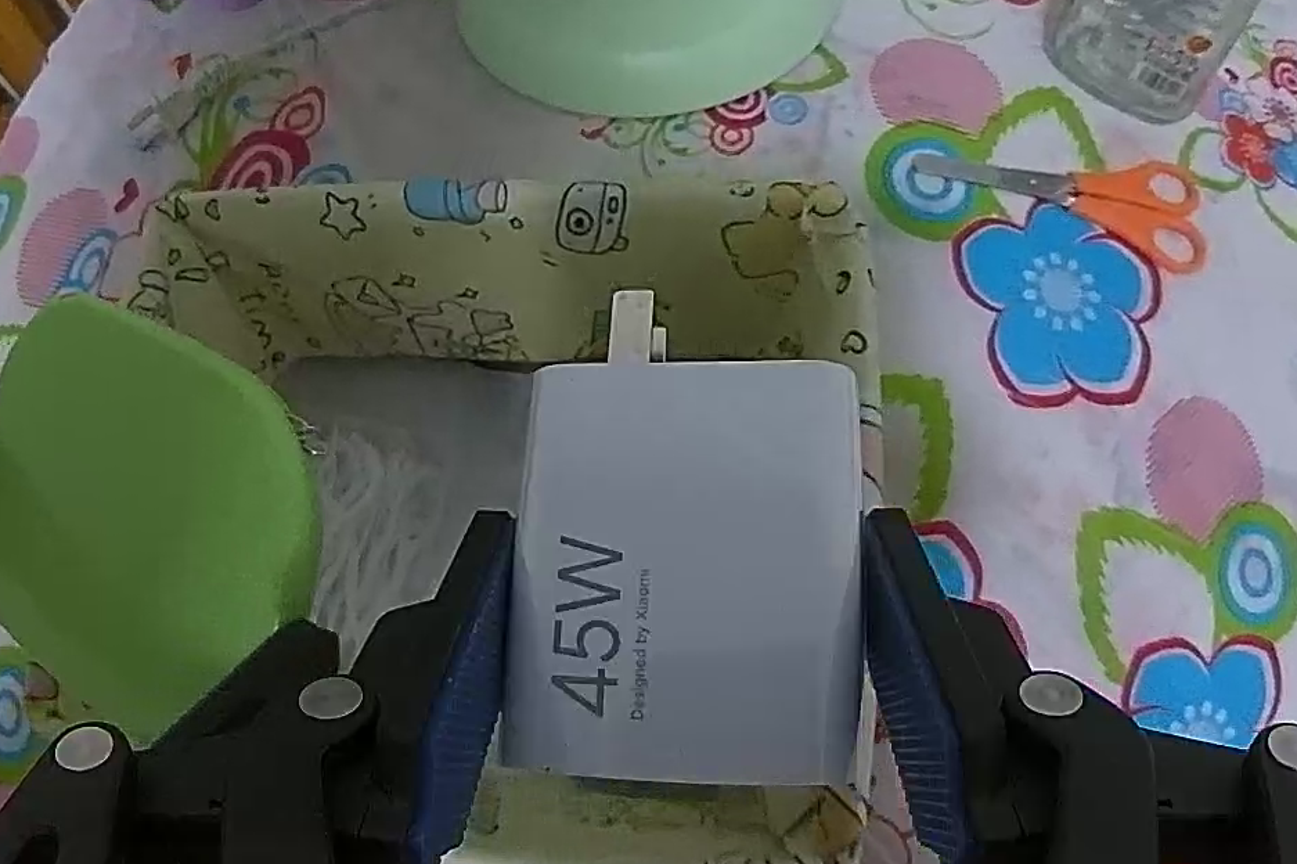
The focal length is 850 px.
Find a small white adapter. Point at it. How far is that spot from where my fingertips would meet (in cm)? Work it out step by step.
Where the fingertips would meet: pixel (696, 553), depth ≈ 12.9 cm
Small white adapter: pixel (684, 579), depth ≈ 10.1 cm
Ahead = object depth − fingertip depth = 10.1 − 12.9 = -2.8 cm
Right of the fingertips ≈ -0.2 cm
Down from the fingertips ≈ -0.5 cm
Total distance = √(ahead² + right² + down²) = √((-2.8)² + (-0.2)² + (-0.5)²) = 2.9 cm
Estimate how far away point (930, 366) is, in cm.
28.2
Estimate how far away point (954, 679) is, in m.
0.078
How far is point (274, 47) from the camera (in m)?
0.364
